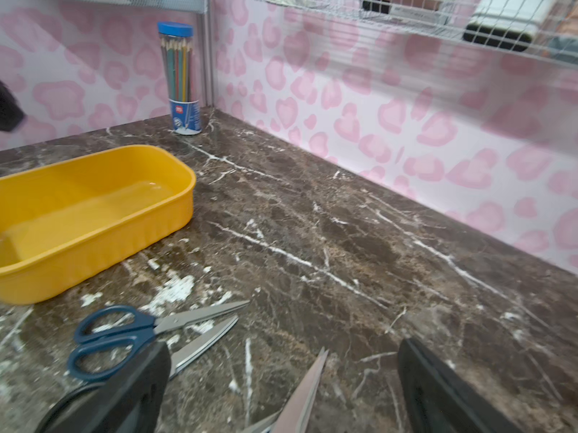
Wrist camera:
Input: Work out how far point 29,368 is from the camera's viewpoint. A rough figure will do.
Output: About 0.21 m from the camera.
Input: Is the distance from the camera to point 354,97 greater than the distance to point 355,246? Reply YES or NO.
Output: YES.
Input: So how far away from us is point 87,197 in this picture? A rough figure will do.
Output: Close to 0.36 m.
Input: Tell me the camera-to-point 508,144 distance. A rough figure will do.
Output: The depth is 0.42 m.
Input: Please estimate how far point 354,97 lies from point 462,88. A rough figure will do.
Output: Best guess: 0.19 m.
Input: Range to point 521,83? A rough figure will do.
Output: Roughly 0.38 m.
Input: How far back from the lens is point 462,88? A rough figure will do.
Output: Point 462,88 sits about 0.42 m away.
